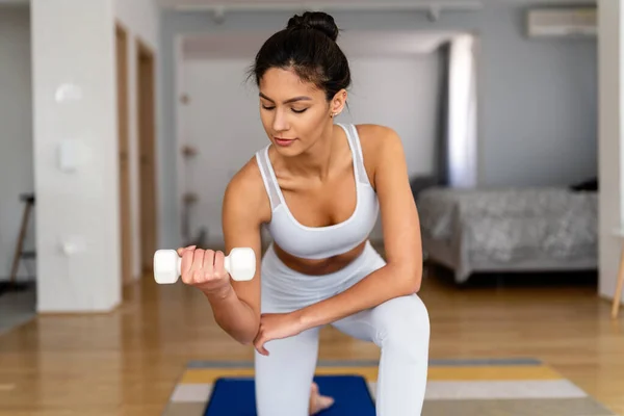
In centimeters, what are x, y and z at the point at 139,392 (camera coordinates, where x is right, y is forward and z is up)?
(-60, 237, -64)

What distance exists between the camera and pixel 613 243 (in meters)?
4.02

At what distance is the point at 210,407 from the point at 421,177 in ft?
18.2

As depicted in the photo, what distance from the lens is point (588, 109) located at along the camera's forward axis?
660 cm

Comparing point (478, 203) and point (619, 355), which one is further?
point (478, 203)

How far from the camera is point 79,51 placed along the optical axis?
3854mm

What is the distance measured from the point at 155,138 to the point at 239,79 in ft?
8.66

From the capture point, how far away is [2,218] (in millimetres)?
5164

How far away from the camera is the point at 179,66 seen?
651cm

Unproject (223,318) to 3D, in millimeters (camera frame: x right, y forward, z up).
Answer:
(-177, 1352, -221)

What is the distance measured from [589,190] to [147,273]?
3554 mm

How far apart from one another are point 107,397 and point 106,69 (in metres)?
2.19

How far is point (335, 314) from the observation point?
1.43 m

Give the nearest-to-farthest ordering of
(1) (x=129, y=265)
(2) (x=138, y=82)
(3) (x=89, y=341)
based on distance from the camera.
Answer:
1. (3) (x=89, y=341)
2. (1) (x=129, y=265)
3. (2) (x=138, y=82)

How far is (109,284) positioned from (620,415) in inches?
113

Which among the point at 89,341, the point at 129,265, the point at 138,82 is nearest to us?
the point at 89,341

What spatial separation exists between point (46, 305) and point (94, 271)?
0.34 metres

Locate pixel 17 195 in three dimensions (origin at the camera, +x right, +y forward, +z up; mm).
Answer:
(-2243, 5152, 99)

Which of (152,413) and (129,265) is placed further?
(129,265)

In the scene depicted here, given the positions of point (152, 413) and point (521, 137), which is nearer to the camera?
point (152, 413)

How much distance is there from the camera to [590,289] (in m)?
4.52

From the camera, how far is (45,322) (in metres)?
3.63

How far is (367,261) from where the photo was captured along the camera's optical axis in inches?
71.0
